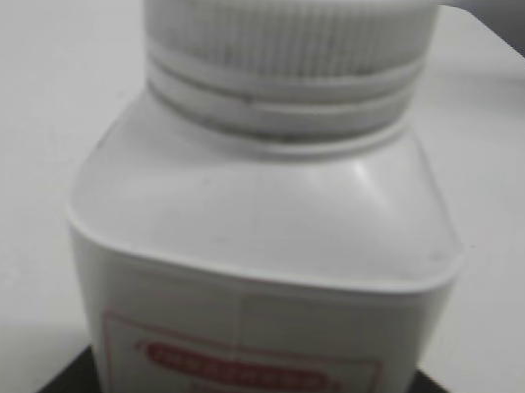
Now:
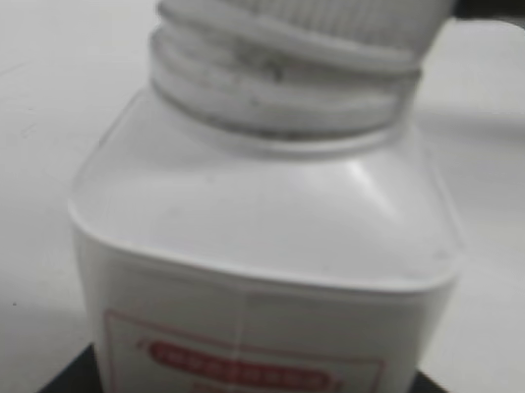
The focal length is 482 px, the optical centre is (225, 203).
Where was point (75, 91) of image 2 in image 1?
[22, 93]
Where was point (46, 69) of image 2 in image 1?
out of view
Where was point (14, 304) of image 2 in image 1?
out of view
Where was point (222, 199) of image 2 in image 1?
[174, 193]
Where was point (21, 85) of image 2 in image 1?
out of view
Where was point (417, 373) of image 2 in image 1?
on the gripper
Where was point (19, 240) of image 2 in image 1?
out of view
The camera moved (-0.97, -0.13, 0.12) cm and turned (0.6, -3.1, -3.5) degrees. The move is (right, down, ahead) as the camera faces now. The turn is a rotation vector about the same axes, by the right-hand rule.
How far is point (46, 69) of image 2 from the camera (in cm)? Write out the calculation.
In image 1: out of view, so can't triangulate
Estimated depth ≈ 33.0 cm
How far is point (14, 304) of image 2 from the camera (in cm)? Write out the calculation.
In image 1: out of view, so can't triangulate
Estimated depth ≈ 16.7 cm
